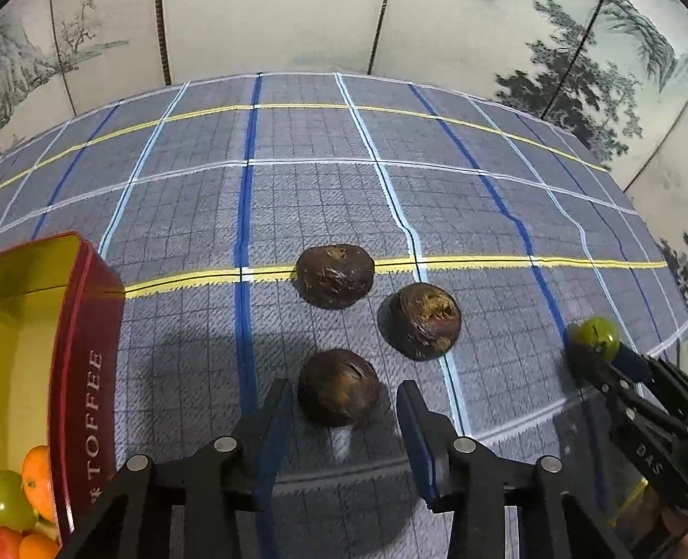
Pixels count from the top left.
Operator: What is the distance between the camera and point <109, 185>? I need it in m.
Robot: The camera is 0.193m from point <109, 185>.
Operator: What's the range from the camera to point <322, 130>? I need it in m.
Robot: Maybe 0.256m.
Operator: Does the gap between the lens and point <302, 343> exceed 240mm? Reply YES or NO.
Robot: NO
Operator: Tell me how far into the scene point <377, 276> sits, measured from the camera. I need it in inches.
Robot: I'd estimate 6.9in.
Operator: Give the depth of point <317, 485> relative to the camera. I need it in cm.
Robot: That's 11.0cm.
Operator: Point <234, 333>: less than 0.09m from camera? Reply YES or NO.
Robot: NO
